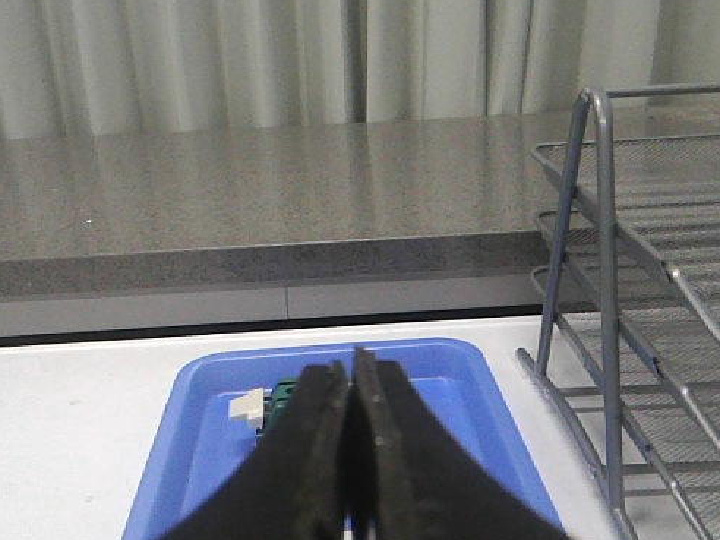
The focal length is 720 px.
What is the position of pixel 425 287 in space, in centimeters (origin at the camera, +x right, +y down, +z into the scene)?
(6.8, 1.8, 74.8)

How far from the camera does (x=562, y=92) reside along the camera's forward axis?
4.156 ft

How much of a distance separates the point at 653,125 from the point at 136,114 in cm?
85.9

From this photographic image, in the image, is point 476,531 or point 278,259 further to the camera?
point 278,259

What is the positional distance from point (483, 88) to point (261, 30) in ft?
1.289

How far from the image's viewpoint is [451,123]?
3.965 ft

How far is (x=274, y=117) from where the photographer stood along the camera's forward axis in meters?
1.230

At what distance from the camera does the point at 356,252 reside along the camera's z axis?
0.723 metres

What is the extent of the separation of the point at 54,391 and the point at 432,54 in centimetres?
82.5

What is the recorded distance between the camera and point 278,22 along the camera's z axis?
1.179 meters

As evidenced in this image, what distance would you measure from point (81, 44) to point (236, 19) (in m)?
0.257

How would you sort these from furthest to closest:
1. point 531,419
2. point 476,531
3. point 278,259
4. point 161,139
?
point 161,139 > point 278,259 > point 531,419 > point 476,531

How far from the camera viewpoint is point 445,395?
0.617 m

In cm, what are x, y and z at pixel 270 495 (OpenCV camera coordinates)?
(-0.9, 2.4, 7.7)

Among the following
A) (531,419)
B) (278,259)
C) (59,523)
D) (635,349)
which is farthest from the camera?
(278,259)

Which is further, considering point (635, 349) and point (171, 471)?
point (171, 471)

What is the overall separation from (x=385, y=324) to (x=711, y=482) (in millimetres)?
345

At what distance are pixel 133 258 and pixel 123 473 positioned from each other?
0.777 ft

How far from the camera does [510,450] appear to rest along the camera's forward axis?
50.2 centimetres

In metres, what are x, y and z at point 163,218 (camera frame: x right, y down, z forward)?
(-0.223, -0.058, 0.809)

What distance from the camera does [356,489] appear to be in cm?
10.8

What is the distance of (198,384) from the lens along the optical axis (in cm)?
61.6

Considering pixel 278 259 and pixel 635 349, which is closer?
pixel 635 349
